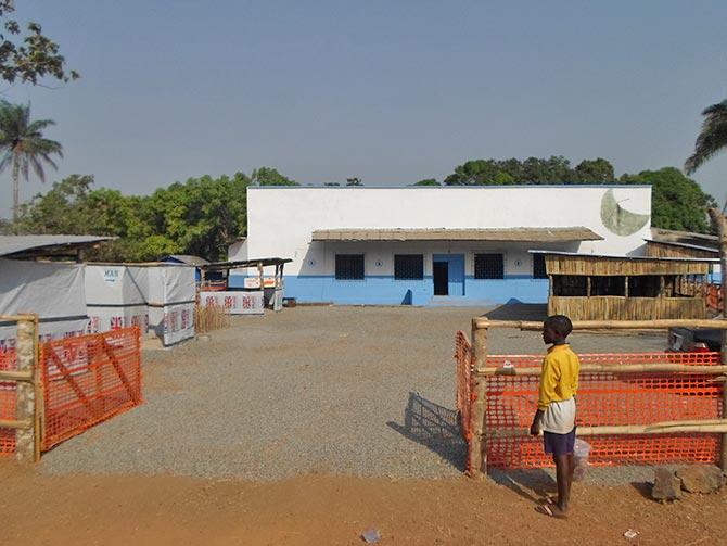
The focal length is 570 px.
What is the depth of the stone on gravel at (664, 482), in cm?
449.6
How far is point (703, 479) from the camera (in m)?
4.625
